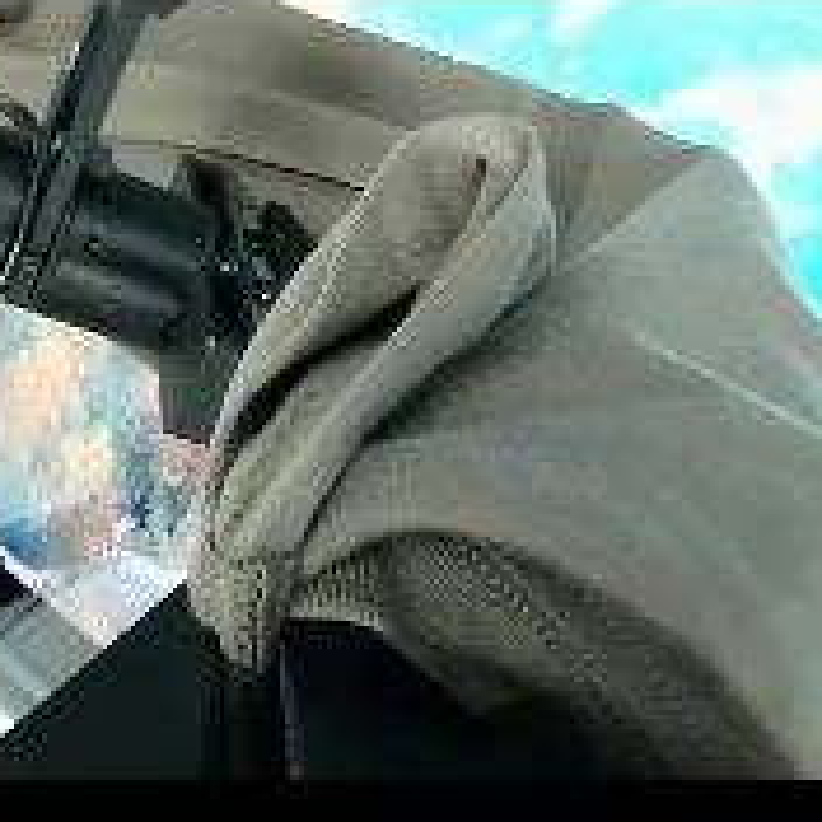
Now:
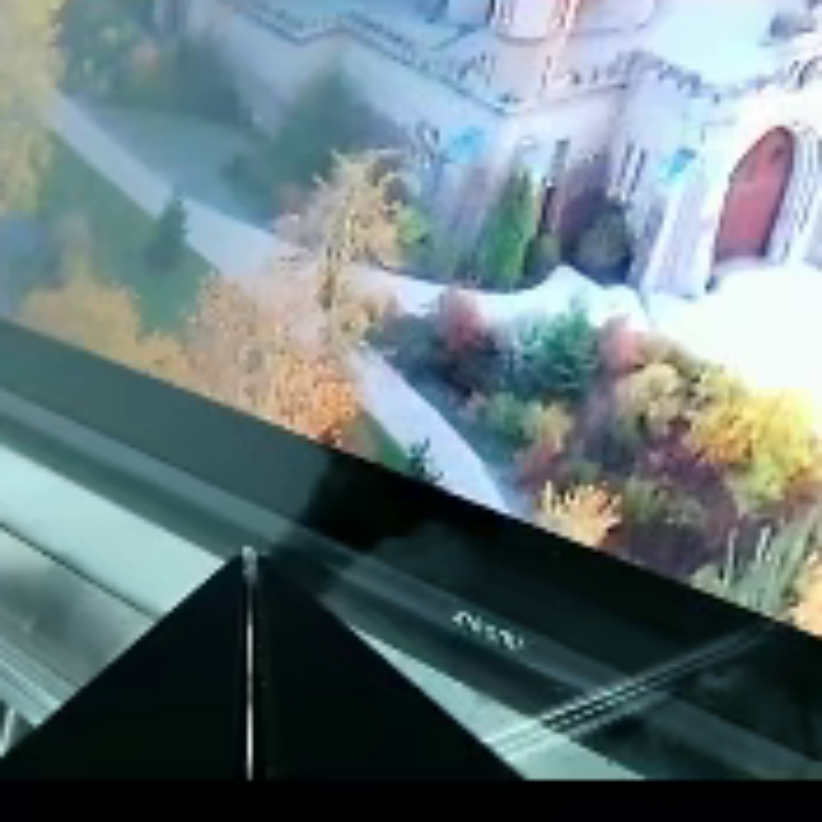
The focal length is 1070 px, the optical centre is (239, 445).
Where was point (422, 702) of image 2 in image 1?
on the gripper
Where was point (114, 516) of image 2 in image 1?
out of view
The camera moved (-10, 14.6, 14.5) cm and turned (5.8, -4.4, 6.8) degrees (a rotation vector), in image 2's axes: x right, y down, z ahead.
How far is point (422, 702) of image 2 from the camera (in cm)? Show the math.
Same point in image 1: it moves with the camera, so can't triangulate
Depth by eye ≈ 11.8 cm
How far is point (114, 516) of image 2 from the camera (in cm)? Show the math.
Same point in image 1: out of view, so can't triangulate
Depth by eye ≈ 51.1 cm
